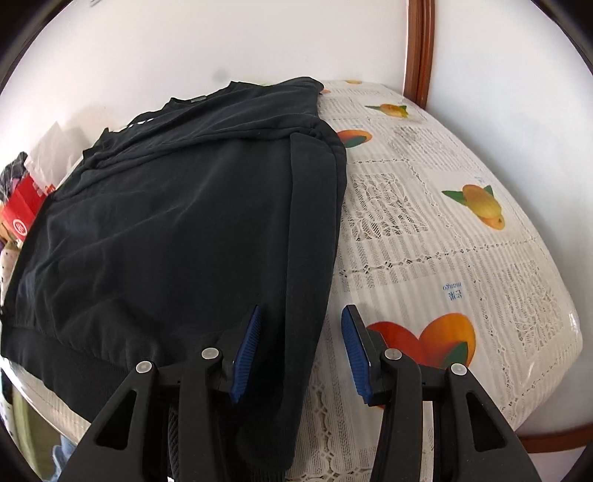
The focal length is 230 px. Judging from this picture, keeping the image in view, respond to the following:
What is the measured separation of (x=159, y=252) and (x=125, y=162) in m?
0.195

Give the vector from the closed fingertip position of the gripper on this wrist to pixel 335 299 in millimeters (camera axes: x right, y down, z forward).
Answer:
(20, -9, 1)

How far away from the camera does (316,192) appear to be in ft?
0.520

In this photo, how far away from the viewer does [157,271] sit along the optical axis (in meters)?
0.133

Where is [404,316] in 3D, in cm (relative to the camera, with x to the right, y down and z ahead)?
(6.1, 3.7, 12.0)

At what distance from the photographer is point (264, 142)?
0.684 ft

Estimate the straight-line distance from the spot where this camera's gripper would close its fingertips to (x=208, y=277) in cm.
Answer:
6.1

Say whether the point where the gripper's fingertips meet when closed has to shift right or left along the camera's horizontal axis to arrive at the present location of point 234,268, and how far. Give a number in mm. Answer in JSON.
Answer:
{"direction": "left", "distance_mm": 40}

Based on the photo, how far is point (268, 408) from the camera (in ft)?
0.299

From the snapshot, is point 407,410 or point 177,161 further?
point 177,161

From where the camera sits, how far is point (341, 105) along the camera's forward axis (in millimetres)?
318

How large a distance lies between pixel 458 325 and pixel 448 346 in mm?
16

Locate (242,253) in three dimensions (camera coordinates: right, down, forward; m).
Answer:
(-0.035, 0.000, 0.139)

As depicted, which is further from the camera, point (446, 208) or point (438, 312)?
point (446, 208)

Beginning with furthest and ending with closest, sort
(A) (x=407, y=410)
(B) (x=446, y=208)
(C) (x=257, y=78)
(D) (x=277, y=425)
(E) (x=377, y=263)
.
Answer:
(C) (x=257, y=78), (B) (x=446, y=208), (E) (x=377, y=263), (D) (x=277, y=425), (A) (x=407, y=410)

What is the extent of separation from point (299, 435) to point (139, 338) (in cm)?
10.8

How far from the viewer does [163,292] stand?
12.6cm

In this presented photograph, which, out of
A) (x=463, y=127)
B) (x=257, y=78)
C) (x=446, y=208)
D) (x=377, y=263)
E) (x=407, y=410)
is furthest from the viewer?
(x=257, y=78)

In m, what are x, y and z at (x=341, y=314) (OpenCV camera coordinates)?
(0.024, 0.034, 0.125)

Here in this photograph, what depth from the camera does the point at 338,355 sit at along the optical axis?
11.1cm

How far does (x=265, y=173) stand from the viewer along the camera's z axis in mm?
177

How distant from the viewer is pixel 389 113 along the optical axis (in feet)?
0.976

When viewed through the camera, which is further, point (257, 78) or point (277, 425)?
point (257, 78)

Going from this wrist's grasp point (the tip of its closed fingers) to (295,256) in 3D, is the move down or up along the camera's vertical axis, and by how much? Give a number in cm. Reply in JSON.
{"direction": "up", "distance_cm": 3.5}

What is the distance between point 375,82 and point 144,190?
0.596 meters

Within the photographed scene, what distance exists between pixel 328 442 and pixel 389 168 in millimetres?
225

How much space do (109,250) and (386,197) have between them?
234mm
